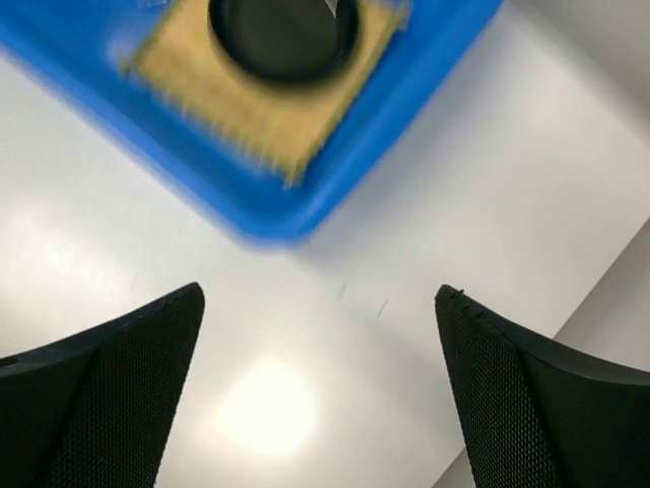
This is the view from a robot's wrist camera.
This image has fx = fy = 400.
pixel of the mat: (254, 112)
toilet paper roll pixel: toilet paper roll not visible
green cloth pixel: not in view
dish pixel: (284, 31)
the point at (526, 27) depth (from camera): 44 cm
